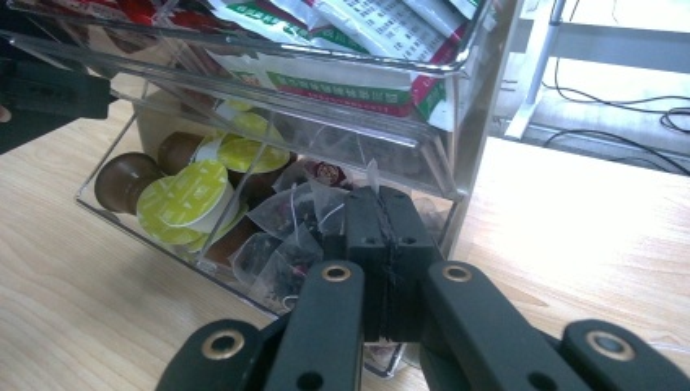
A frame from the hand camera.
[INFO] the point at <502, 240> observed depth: 0.309 m
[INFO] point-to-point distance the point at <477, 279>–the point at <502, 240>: 0.265 m
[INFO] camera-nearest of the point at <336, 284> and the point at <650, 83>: The point at <336, 284>
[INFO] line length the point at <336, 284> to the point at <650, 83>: 2.429 m
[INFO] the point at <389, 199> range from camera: 0.116 m
